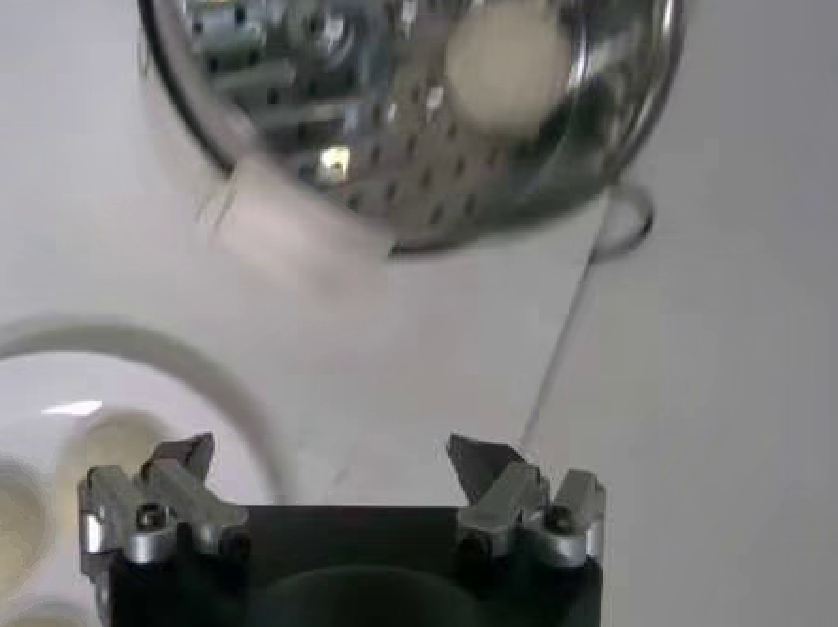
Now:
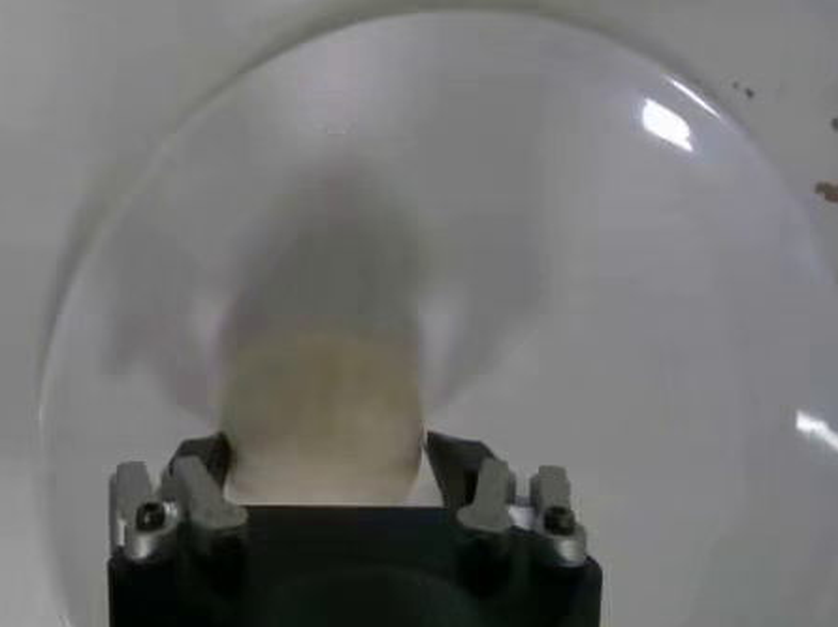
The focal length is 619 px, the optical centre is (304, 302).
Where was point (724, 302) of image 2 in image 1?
hidden
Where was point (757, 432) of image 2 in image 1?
hidden
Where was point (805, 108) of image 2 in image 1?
[368, 426]
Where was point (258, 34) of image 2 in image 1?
[75, 311]
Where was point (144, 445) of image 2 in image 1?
out of view
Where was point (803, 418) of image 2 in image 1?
hidden
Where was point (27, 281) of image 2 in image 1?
out of view
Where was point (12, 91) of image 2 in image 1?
out of view
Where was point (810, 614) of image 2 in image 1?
out of view
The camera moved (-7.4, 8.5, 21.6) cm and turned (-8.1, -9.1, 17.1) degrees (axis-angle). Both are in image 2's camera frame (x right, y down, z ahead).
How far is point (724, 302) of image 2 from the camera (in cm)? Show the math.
Match in image 1: hidden, so can't triangulate
Estimated depth ≈ 25.3 cm
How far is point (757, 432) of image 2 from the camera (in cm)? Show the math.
Match in image 1: hidden, so can't triangulate
Estimated depth ≈ 25.6 cm
